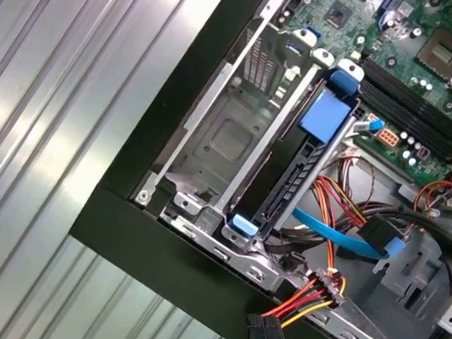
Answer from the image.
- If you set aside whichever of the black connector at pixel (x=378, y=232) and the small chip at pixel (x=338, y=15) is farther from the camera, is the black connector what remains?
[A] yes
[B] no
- [A]
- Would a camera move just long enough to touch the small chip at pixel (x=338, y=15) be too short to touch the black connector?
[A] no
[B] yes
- [A]
